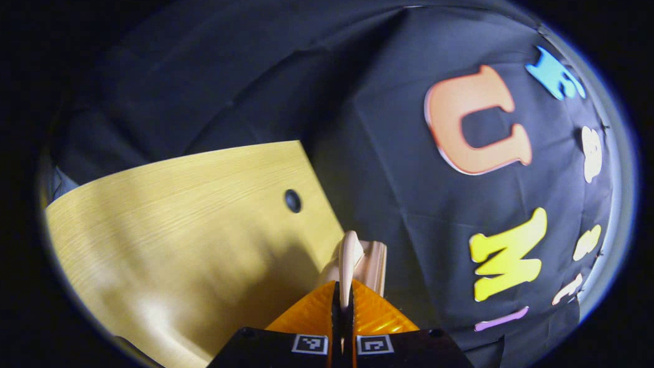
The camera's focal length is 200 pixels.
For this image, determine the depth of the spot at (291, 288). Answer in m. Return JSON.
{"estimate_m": 0.268}
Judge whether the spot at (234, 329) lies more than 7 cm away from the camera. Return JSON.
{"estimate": true}
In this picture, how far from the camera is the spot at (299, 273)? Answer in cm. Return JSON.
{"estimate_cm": 30.4}
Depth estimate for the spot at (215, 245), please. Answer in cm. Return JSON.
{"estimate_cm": 20.1}
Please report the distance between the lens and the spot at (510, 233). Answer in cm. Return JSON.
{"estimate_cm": 33.5}
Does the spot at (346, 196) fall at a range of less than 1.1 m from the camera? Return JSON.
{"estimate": true}
